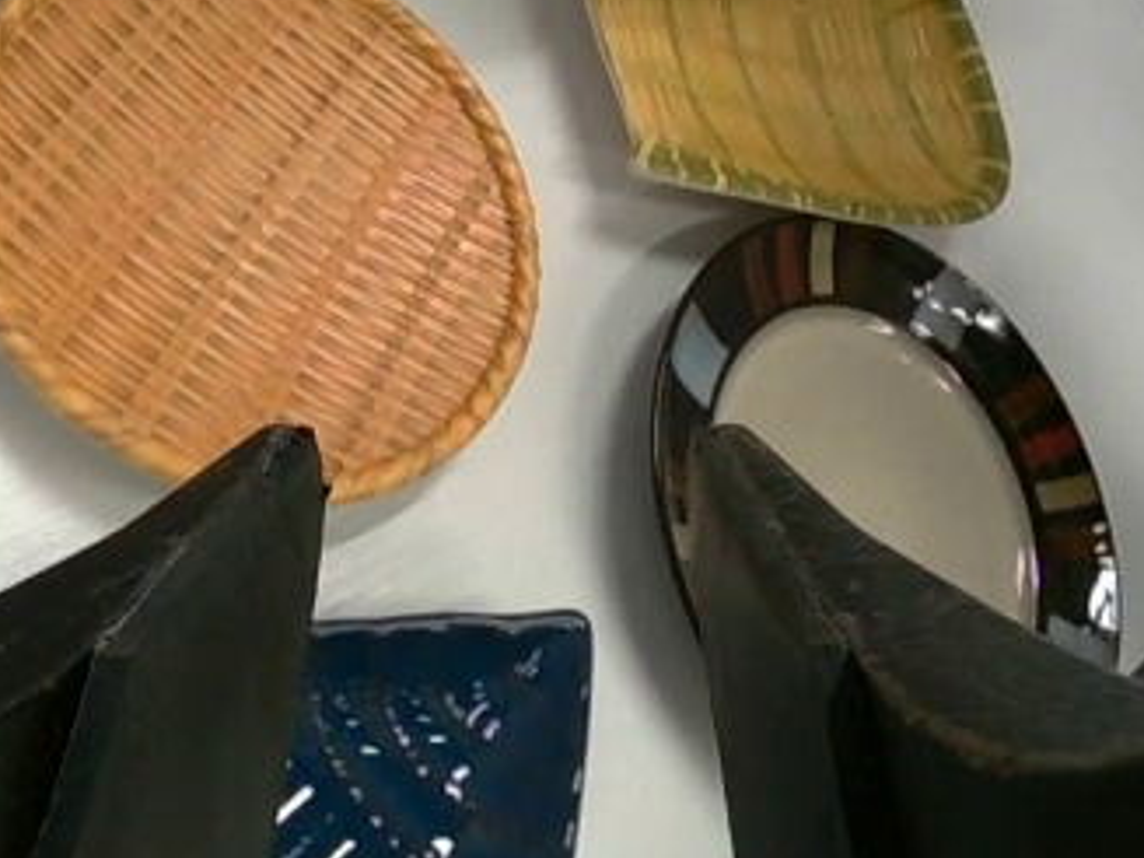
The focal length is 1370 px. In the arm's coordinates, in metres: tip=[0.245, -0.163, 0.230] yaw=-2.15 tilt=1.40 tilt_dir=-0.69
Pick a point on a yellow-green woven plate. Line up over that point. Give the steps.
Yellow-green woven plate: at (781, 26)
Where the gripper would land: (23, 745)
Gap right in the image ~ 0.253 m
Gap up in the image ~ 0.306 m
Image right, in the arm's axes = (cos(yaw), sin(yaw)) = (cos(-2.15), sin(-2.15)) = (-0.547, -0.837)
Image up, in the arm's axes = (-sin(yaw), cos(yaw)) = (0.837, -0.547)
Move = gap right * image right + gap up * image up = 0.253 * (-0.547, -0.837) + 0.306 * (0.837, -0.547) = (0.118, -0.379) m
New position = tip + move = (0.245, -0.163) + (0.118, -0.379) = (0.363, -0.542) m
Length of the move = sqrt(0.118**2 + (-0.379)**2) = 0.397 m
Lined up already (within 0.02 m)? 0.397 >= 0.02, so no
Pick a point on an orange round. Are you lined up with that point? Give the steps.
Orange round: at (236, 204)
Where the gripper would land: (23, 745)
Gap right in the image ~ 0.031 m
Gap up in the image ~ 0.149 m
Image right, in the arm's axes = (cos(yaw), sin(yaw)) = (cos(-2.15), sin(-2.15)) = (-0.547, -0.837)
Image up, in the arm's axes = (-sin(yaw), cos(yaw)) = (0.837, -0.547)
Move = gap right * image right + gap up * image up = 0.031 * (-0.547, -0.837) + 0.149 * (0.837, -0.547) = (0.108, -0.107) m
New position = tip + move = (0.245, -0.163) + (0.108, -0.107) = (0.353, -0.270) m
Length of the move = sqrt(0.108**2 + (-0.107)**2) = 0.152 m
Lined up (within 0.02 m)? 0.152 >= 0.02, so no
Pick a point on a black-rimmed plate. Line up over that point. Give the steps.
Black-rimmed plate: at (893, 439)
Where the gripper would land: (23, 745)
Gap right in the image ~ 0.288 m
Gap up in the image ~ 0.131 m
Image right, in the arm's axes = (cos(yaw), sin(yaw)) = (cos(-2.15), sin(-2.15)) = (-0.547, -0.837)
Image up, in the arm's axes = (-sin(yaw), cos(yaw)) = (0.837, -0.547)
Move = gap right * image right + gap up * image up = 0.288 * (-0.547, -0.837) + 0.131 * (0.837, -0.547) = (-0.048, -0.313) m
New position = tip + move = (0.245, -0.163) + (-0.048, -0.313) = (0.197, -0.476) m
Length of the move = sqrt((-0.048)**2 + (-0.313)**2) = 0.317 m
Lined up already (within 0.02 m)? 0.317 >= 0.02, so no
